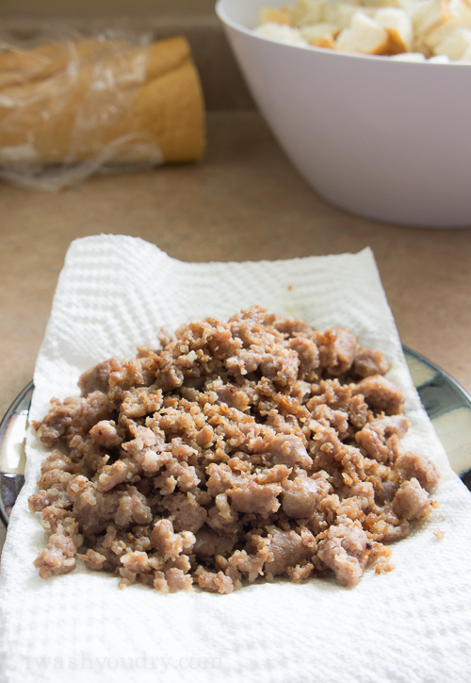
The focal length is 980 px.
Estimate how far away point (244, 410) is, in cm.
49.5
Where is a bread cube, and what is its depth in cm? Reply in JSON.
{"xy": [363, 36], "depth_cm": 64.6}
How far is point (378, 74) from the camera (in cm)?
62.1
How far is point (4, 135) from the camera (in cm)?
77.9
